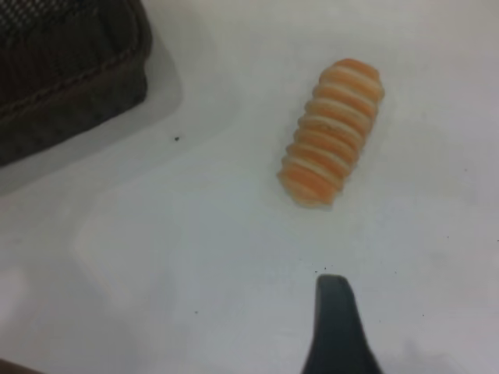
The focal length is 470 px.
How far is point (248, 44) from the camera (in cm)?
51.7
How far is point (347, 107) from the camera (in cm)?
43.0
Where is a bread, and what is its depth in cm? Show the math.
Position in the image: (335, 125)
Edges: (299, 202), (363, 63)
Apparent size = √((363 - 299)² + (202 - 63)²) = 153 px
Physical size ≈ 14.9 cm
Depth = focal length × physical size / apparent size = 470 × 14.9 / 153 = 45.8 cm
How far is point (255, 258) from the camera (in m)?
0.43
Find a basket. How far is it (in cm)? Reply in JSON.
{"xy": [73, 54], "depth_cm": 52.0}
